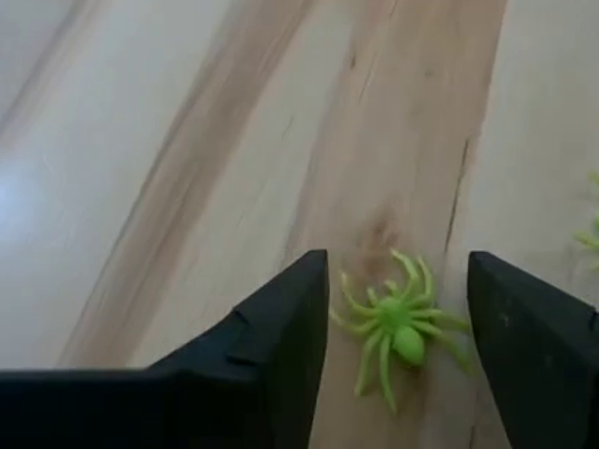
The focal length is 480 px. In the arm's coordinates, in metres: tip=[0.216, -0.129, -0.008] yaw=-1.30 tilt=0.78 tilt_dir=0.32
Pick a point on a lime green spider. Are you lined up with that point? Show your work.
Lime green spider: at (395, 331)
Spot straight below the gripper: (399, 275)
Gap right in the image ≈ -0.002 m
Gap up in the image ≈ -0.013 m
Image right, in the arm's axes = (cos(yaw), sin(yaw)) = (cos(-1.30), sin(-1.30)) = (0.267, -0.964)
Image up, in the arm's axes = (-sin(yaw), cos(yaw)) = (0.964, 0.267)
Move = gap right · image right + gap up · image up = -0.002 · (0.267, -0.964) + (-0.013) · (0.964, 0.267) = (-0.013, -0.002) m
New position = tip + move = (0.216, -0.129) + (-0.013, -0.002) = (0.203, -0.131) m
Length of the move = √((-0.013)² + (-0.002)²) = 0.013 m
Lined up (within 0.02 m)? 0.013 < 0.02, so yes
